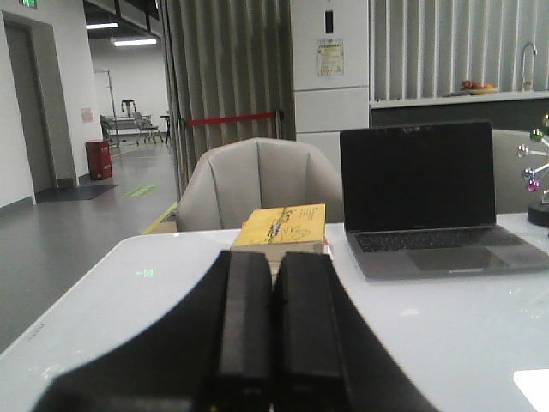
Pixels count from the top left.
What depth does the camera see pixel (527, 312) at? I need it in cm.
53.0 cm
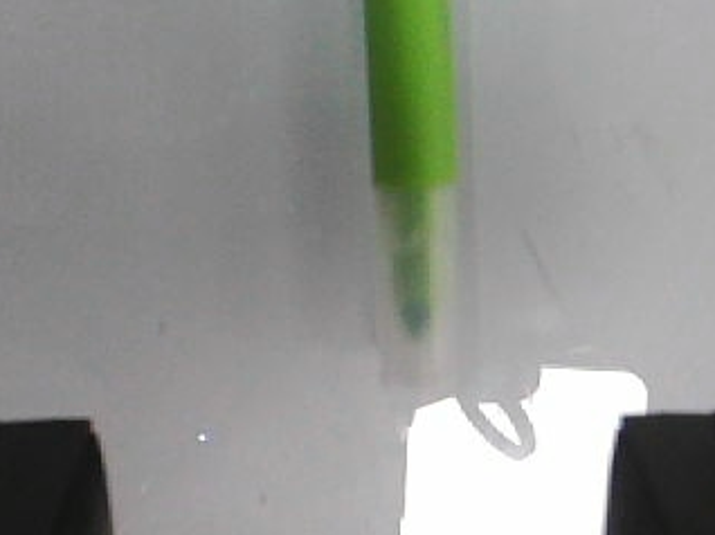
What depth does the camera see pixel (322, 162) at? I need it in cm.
20.8 cm
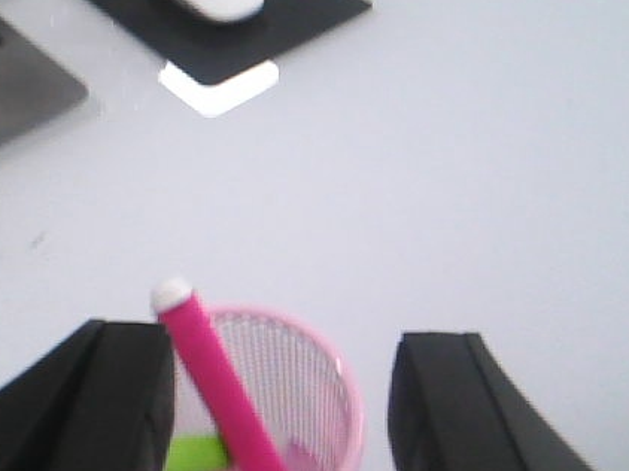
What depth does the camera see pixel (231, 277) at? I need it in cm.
39.0 cm
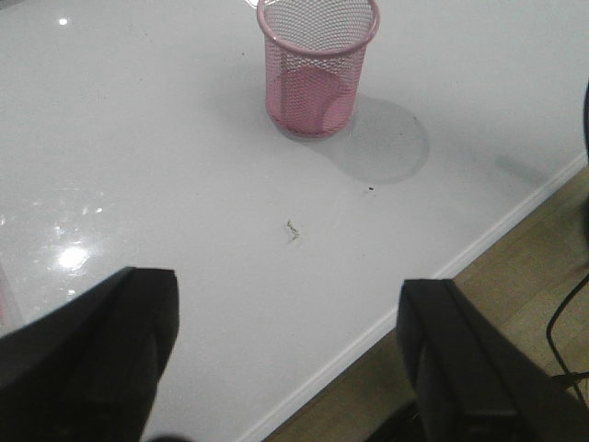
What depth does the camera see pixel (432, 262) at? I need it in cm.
34.2 cm
